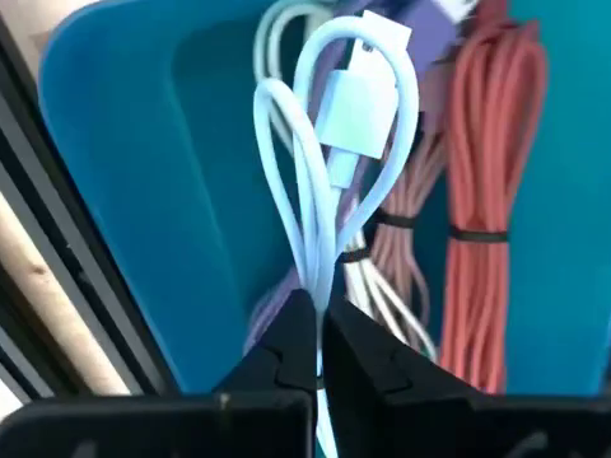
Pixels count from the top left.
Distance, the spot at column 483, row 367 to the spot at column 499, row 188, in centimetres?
~6.7 cm
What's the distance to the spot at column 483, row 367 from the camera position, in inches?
Looks like 5.8 in.
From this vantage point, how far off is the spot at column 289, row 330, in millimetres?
That's 80 mm.
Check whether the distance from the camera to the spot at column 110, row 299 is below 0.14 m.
no
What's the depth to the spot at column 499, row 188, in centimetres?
Depth: 11.8 cm.
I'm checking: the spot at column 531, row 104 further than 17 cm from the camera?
no
